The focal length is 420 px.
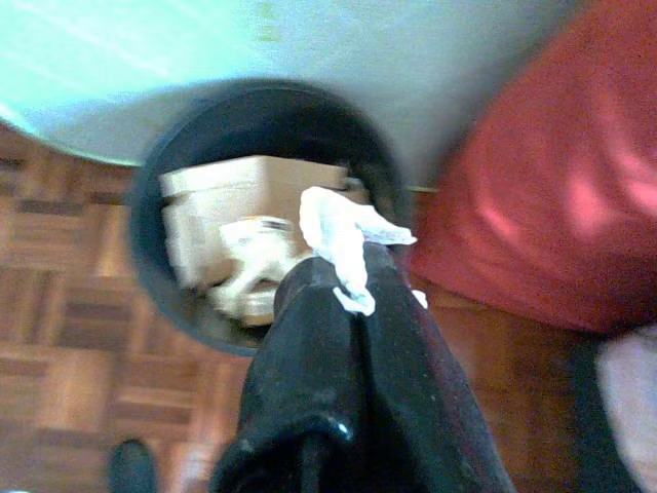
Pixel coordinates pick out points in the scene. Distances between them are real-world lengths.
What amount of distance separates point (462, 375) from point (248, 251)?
48.9cm

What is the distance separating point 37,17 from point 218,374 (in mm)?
515

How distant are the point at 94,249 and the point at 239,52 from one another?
50.7cm

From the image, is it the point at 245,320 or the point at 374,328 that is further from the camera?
the point at 245,320

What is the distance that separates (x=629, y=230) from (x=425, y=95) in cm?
24.7

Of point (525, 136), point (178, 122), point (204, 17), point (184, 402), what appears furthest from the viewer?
point (184, 402)

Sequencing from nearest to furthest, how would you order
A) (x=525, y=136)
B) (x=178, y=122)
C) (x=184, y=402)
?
(x=525, y=136), (x=178, y=122), (x=184, y=402)

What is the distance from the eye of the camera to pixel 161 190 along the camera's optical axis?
49.4cm

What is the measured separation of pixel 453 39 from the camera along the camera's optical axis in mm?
371

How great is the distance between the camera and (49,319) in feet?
2.364

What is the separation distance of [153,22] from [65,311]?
54.9 centimetres

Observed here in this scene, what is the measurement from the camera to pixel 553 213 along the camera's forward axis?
32.9cm

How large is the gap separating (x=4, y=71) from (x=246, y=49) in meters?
0.340

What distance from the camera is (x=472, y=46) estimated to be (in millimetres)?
377

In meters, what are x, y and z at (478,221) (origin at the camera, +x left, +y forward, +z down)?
(-0.146, 0.397, -0.024)

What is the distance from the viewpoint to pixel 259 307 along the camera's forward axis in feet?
1.678

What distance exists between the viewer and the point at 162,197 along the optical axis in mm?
499

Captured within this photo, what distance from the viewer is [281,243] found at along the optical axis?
528mm

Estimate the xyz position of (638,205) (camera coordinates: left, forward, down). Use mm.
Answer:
(-212, 280, -28)

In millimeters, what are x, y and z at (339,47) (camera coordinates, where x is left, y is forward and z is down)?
(-11, 397, -192)

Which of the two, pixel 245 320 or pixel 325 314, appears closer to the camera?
pixel 325 314

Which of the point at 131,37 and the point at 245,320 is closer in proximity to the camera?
the point at 131,37

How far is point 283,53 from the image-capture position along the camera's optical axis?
416mm
